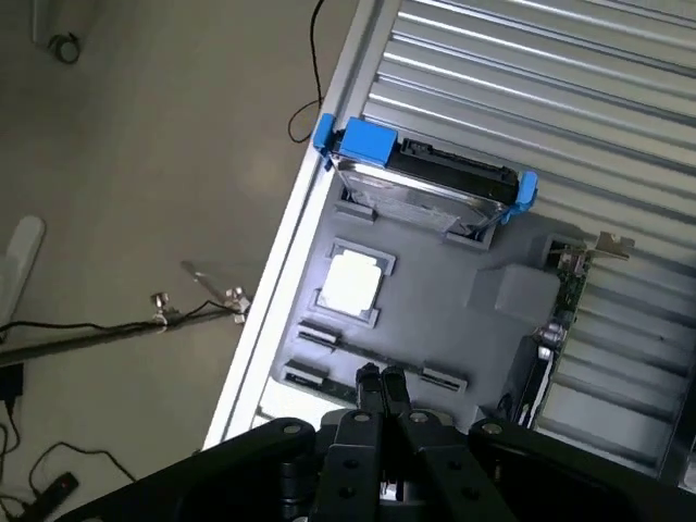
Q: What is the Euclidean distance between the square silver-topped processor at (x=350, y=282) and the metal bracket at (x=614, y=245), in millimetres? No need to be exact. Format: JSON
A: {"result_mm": 191}
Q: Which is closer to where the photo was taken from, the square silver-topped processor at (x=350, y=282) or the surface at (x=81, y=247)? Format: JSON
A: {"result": "square silver-topped processor at (x=350, y=282)"}
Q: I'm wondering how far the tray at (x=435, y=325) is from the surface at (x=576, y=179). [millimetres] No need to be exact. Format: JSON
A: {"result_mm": 171}
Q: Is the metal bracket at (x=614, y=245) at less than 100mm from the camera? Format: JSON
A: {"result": false}
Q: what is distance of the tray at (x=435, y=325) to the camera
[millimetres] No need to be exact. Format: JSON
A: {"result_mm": 359}
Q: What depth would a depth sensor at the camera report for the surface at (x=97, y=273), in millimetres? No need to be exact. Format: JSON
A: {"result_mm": 1296}
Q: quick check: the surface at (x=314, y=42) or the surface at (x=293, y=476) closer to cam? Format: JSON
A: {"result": "surface at (x=293, y=476)"}
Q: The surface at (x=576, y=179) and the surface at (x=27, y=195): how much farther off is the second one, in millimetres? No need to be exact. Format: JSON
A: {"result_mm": 988}
